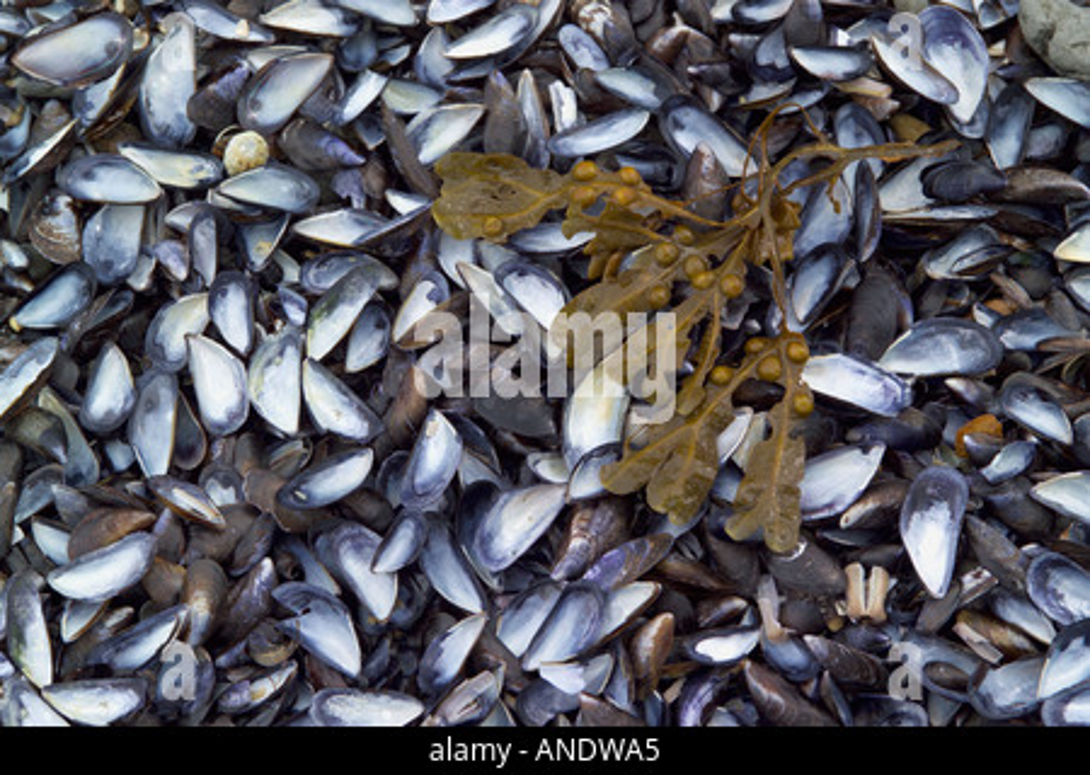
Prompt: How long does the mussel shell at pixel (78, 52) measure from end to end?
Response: Roughly 5.3 centimeters.

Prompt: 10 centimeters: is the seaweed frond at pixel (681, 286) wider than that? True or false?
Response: True.

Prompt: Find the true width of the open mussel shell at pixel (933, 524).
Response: Roughly 2.4 centimeters.

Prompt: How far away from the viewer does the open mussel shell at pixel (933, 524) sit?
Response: Roughly 71.1 centimeters.

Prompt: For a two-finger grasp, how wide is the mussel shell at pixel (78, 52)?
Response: Roughly 2.7 centimeters.

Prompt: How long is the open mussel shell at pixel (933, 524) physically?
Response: Roughly 5.2 centimeters.

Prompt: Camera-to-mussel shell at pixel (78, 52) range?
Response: Roughly 77.4 centimeters.

